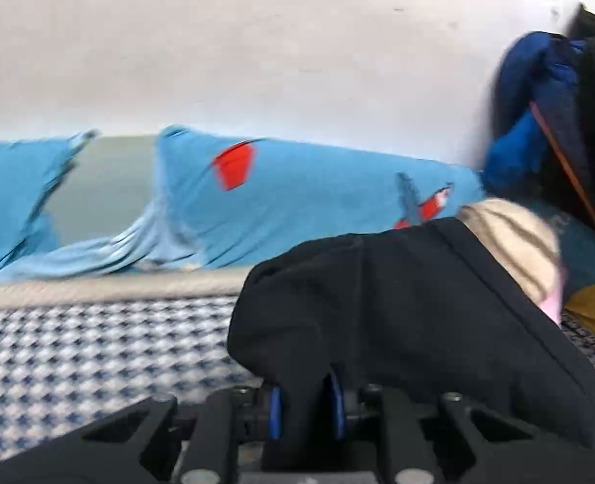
1. How far from the camera would you say the surface at (506, 61) is in inches?
The distance from the camera to the surface at (506, 61) is 23.5 in.
2. What's the depth to the surface at (506, 346) in inches?
The surface at (506, 346) appears at a camera distance of 5.8 in.
3. What's the length of the vector from the surface at (153, 211) to the surface at (390, 310) in inches?
distance from the surface at (153, 211) to the surface at (390, 310) is roughly 12.5 in
4. Between the surface at (153, 211) and the surface at (390, 310), which is at greater depth?
From the camera's viewpoint, the farther of the surface at (153, 211) and the surface at (390, 310) is the surface at (153, 211).
5. How far off is the surface at (326, 219) from whoever took this picture in inches?
Relative to the camera, the surface at (326, 219) sits at a depth of 19.6 in.
